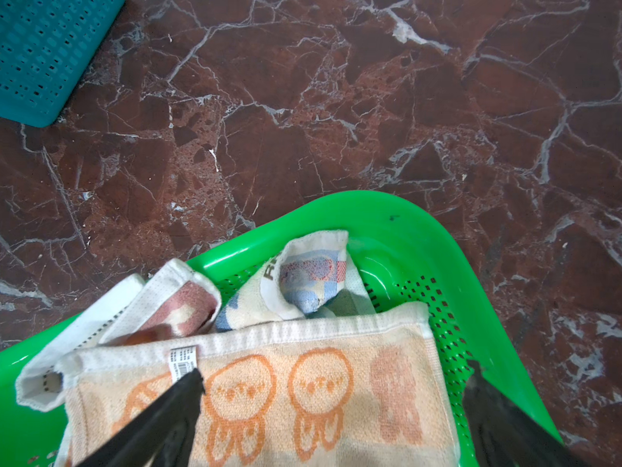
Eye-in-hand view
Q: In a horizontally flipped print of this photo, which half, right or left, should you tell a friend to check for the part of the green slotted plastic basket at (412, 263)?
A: left
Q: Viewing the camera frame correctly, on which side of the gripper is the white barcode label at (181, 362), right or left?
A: left
